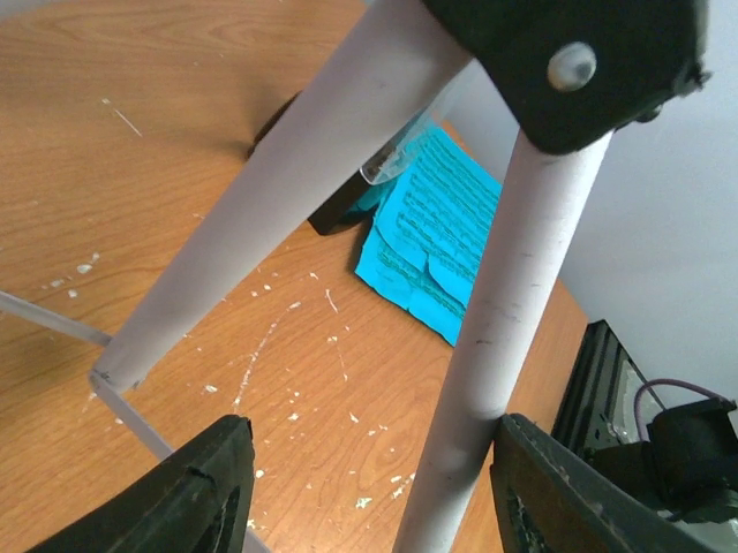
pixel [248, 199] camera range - 10 centimetres
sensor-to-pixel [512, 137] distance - 69 centimetres
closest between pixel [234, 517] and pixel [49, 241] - pixel [234, 517]
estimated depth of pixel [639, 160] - 61 centimetres
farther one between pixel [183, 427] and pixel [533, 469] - pixel [183, 427]
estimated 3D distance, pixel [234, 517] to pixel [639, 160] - 69 centimetres
